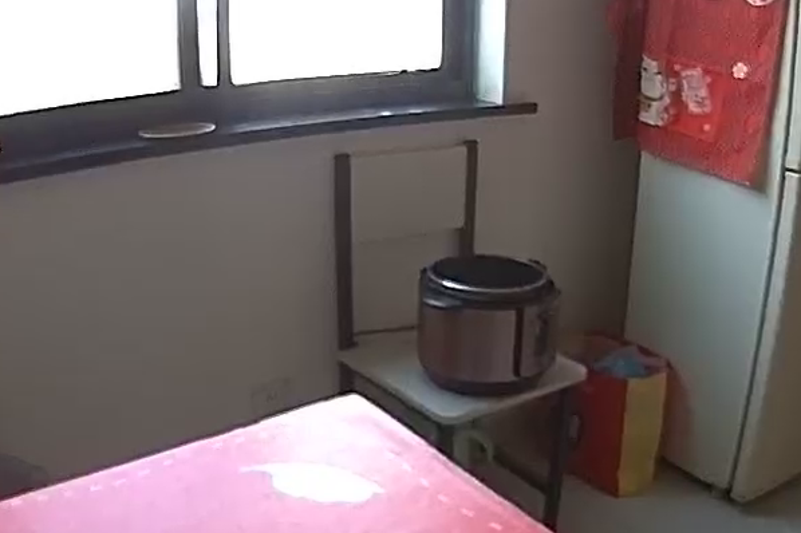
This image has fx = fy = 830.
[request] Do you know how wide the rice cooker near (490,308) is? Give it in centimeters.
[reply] 26 centimetres
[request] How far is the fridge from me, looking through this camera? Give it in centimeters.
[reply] 181 centimetres
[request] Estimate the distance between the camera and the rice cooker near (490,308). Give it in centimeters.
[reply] 151 centimetres
